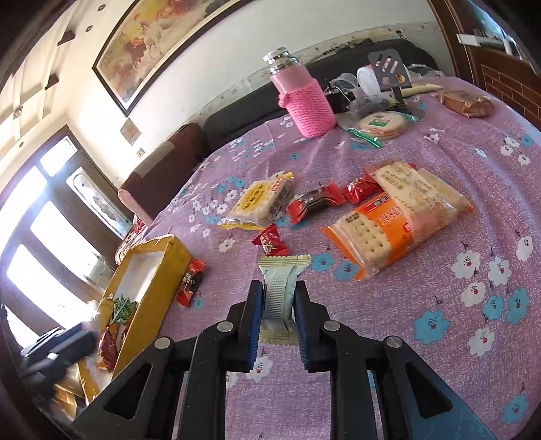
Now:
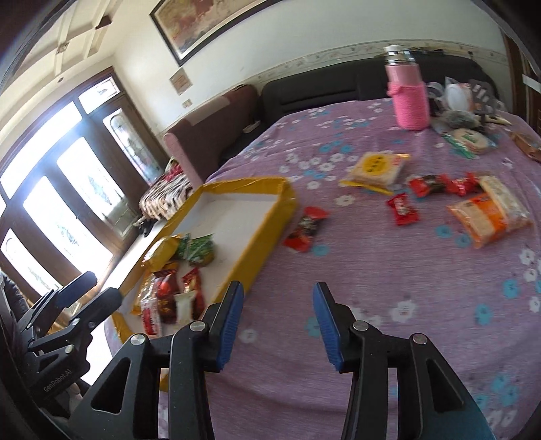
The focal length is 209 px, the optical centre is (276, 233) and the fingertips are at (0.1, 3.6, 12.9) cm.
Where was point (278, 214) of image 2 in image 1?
[165, 273]
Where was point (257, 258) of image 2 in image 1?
[151, 317]
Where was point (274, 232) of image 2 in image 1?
[164, 290]
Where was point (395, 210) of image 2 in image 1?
[263, 249]
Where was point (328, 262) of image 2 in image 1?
[202, 316]
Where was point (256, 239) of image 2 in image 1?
[143, 302]
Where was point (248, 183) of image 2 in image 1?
[155, 242]
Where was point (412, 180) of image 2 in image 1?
[291, 204]
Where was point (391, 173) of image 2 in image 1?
[265, 203]
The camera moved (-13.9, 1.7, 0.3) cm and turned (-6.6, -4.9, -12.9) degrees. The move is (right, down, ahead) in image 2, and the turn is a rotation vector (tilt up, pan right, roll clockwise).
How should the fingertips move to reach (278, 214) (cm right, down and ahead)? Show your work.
Match in image 1: (165, 273)
Lens distortion: too large to triangulate
Estimated depth ~ 26.5 cm
Right of the camera = (x - centre x) * depth / focal length = (278 - 276) * 26.5 / 209 = 0.3 cm
Down from the camera = (y - centre y) * depth / focal length = (214 - 233) * 26.5 / 209 = -2.4 cm
Offset = (right, down, depth) - fingertips = (0.3, -2.4, 26.5) - (0.1, 3.6, 12.9) = (0.2, -6.0, 13.6) cm
Between the fingers? no
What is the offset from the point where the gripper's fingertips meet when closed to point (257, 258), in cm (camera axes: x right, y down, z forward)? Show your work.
Match in image 1: (151, 317)
Lens distortion: too large to triangulate
Estimated depth ~ 24.0 cm
Right of the camera = (x - centre x) * depth / focal length = (257 - 276) * 24.0 / 209 = -2.2 cm
Down from the camera = (y - centre y) * depth / focal length = (258 - 233) * 24.0 / 209 = 2.9 cm
Offset = (right, down, depth) - fingertips = (-2.2, 2.9, 24.0) - (0.1, 3.6, 12.9) = (-2.3, -0.7, 11.1) cm
Between the fingers? no
